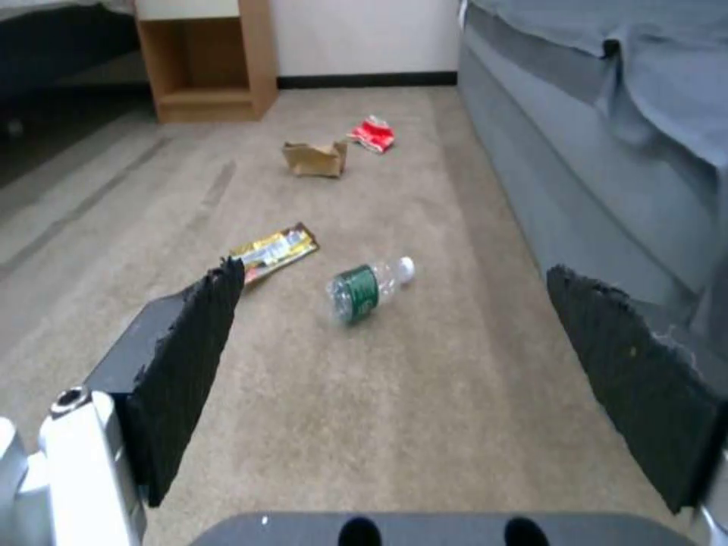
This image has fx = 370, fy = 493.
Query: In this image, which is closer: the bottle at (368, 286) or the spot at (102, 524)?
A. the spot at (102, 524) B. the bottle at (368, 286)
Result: A.
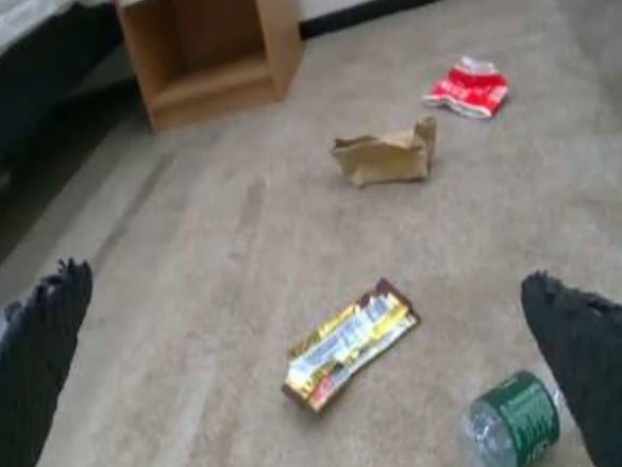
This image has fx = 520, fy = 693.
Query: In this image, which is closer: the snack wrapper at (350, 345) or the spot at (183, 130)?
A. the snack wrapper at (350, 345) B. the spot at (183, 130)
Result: A.
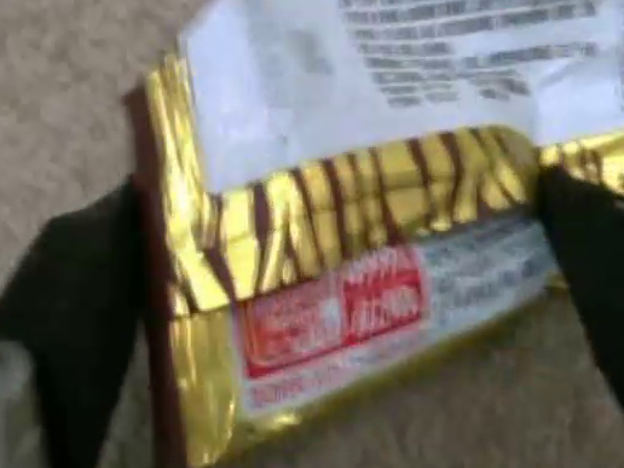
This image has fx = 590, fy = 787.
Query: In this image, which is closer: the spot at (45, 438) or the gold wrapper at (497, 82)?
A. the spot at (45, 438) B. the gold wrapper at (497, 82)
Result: A.
